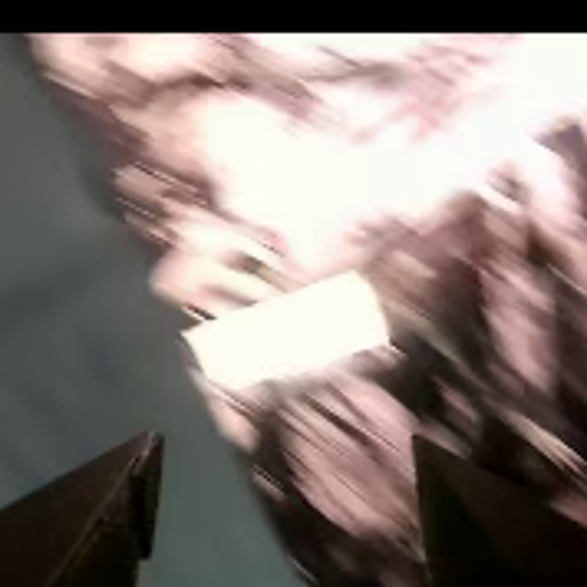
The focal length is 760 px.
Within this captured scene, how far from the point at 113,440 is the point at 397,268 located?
0.530ft

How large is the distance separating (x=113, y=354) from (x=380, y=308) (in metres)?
0.13

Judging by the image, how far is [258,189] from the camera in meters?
0.30

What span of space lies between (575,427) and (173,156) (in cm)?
19.0

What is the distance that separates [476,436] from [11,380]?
0.22 meters

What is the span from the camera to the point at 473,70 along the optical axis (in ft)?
0.89

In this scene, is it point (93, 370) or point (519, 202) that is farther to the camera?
point (93, 370)

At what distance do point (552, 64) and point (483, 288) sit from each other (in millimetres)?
80

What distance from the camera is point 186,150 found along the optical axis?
309 mm

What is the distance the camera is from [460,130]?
27.7 centimetres

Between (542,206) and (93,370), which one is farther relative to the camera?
(93,370)

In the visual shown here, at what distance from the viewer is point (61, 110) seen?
0.32 meters

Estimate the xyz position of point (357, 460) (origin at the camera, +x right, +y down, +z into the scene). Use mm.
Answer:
(28, 71, 321)

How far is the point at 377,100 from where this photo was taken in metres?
0.28

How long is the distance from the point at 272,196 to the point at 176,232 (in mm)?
46

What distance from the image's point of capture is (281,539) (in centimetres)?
34.3

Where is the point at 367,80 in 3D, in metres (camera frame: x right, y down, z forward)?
(0.027, -0.077, 0.282)

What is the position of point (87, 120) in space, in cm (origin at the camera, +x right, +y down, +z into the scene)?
(-8.6, -7.2, 31.9)

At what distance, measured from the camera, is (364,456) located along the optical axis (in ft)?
1.05

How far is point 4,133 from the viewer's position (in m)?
0.33
